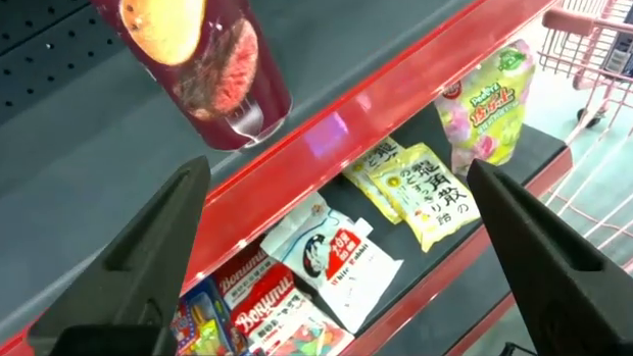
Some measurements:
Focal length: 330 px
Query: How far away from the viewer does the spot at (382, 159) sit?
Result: 26.0 in
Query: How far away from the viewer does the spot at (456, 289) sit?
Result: 34.0 in
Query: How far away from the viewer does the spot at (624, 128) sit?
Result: 42.5 in
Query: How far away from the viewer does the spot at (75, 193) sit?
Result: 9.4 in
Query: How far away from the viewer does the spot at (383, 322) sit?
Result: 20.2 in
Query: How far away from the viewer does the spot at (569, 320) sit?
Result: 3.0 in
